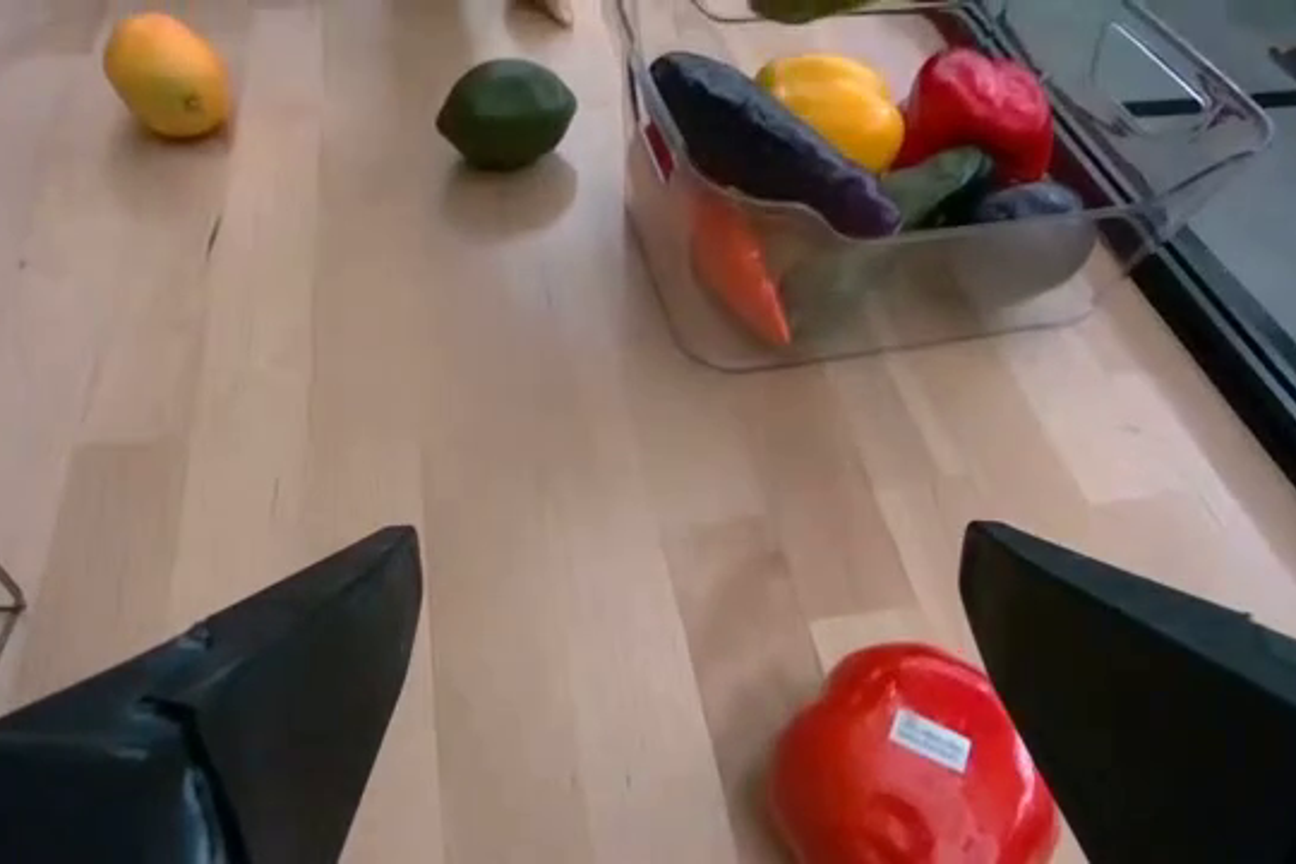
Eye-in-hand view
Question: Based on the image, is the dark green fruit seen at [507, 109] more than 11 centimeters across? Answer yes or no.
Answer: no

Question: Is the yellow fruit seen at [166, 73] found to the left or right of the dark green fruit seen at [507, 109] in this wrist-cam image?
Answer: left

